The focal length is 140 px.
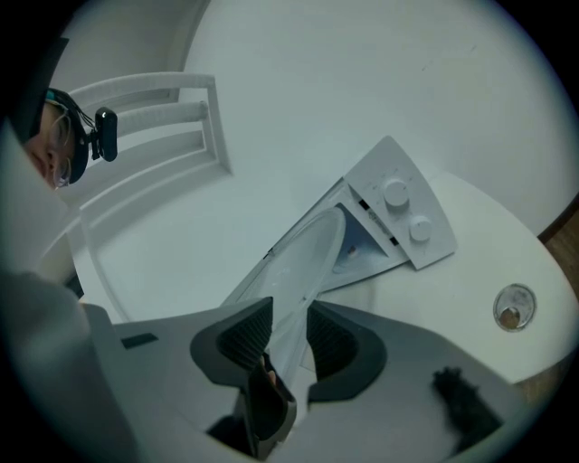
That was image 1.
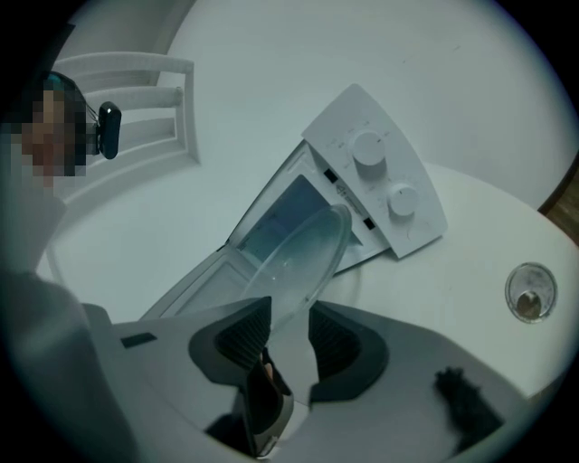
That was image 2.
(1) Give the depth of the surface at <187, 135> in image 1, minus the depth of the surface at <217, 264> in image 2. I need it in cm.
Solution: 41.9
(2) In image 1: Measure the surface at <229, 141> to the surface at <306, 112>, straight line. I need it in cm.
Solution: 53.7
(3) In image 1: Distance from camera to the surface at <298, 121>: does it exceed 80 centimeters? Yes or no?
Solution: no
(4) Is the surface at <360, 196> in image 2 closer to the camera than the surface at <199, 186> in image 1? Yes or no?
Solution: yes
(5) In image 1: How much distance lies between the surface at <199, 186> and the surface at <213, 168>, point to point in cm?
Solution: 21.5
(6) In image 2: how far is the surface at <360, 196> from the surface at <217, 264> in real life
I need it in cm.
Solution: 33.8
